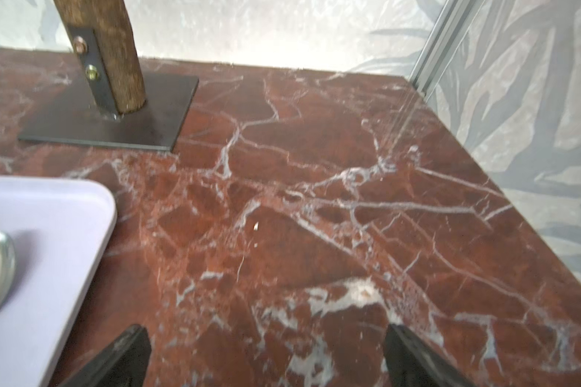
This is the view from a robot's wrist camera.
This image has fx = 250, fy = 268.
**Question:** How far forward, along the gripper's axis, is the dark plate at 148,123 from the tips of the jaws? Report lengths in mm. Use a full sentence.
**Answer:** The approach-axis offset between the TCP and the dark plate at 148,123 is 205 millimeters.

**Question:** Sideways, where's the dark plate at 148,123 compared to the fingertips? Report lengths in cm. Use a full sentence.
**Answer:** Measured left/right from the fingertips, the dark plate at 148,123 sits 12.9 centimeters to the left.

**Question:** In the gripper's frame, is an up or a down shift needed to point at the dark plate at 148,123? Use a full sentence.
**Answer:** In the gripper's frame, pointing straight at the dark plate at 148,123 requires the gripper to move up.

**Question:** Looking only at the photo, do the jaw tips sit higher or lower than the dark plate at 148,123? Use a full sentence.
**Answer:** The jaw tips are lower in the photo.

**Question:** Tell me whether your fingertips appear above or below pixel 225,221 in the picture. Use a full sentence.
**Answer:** The fingertips appear below pixel 225,221 in the picture.

